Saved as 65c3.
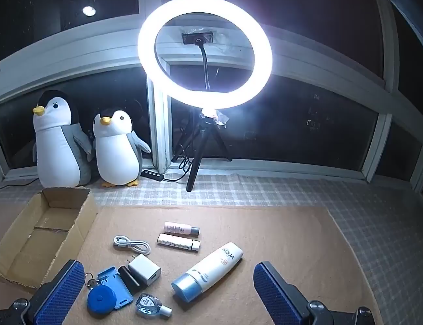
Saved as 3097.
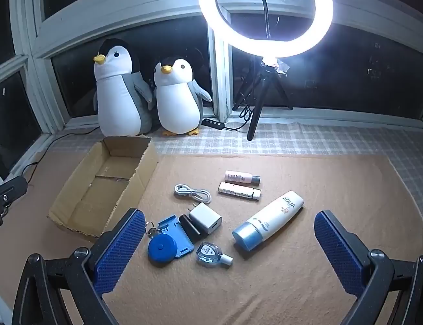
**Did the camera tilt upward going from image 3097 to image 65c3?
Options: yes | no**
yes

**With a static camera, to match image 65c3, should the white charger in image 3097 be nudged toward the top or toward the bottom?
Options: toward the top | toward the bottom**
toward the bottom

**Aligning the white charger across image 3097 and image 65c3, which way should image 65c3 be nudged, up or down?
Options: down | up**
up

